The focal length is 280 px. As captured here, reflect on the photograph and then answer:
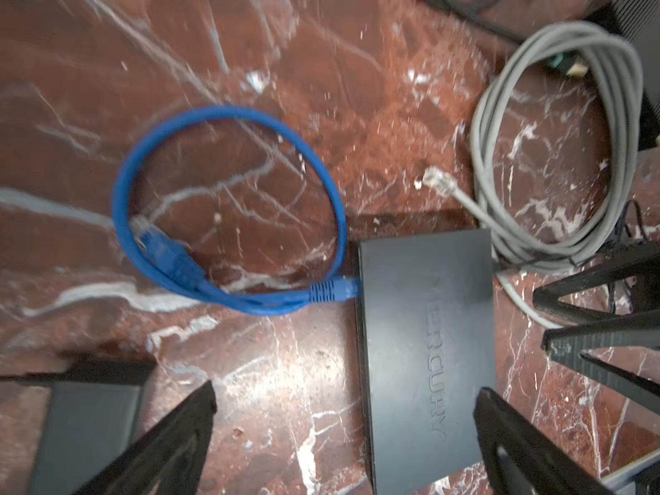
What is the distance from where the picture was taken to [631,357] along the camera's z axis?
0.29 m

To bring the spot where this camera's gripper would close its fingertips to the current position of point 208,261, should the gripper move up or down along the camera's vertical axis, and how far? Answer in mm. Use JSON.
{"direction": "up", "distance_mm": 43}

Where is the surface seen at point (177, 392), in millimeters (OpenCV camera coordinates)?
(-86, 77, 162)

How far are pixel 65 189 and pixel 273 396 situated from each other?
0.15m

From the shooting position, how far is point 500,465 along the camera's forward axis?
0.08m

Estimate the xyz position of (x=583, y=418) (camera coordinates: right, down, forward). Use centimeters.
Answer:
(25.9, 16.2, 27.0)

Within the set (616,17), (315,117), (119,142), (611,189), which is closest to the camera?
(119,142)

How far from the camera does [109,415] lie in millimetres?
132

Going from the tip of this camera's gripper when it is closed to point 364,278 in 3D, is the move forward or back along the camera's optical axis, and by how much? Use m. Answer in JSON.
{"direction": "forward", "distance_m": 0.071}

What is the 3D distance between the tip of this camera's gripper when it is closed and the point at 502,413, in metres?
0.05

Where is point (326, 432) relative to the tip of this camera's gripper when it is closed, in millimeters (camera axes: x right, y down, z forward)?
(-5, 67, 96)

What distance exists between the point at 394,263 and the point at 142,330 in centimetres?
14.7

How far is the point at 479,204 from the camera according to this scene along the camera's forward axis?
0.21 meters

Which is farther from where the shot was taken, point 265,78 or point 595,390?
point 595,390

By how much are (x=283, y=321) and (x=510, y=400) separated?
217 millimetres

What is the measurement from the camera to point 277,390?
179 millimetres

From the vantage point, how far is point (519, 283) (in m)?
0.24

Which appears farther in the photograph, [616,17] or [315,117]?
[616,17]

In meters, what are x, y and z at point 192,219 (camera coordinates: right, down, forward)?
(-0.077, -0.015, 0.160)

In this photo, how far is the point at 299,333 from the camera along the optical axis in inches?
7.14

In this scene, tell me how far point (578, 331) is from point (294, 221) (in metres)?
0.17

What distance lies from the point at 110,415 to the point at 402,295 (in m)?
0.16

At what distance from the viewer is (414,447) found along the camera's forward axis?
0.598 ft

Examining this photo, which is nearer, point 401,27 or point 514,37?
point 401,27

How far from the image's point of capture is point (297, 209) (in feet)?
0.58

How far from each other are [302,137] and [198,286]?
0.10 meters

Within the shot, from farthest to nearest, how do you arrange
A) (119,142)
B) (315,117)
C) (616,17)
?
1. (616,17)
2. (315,117)
3. (119,142)
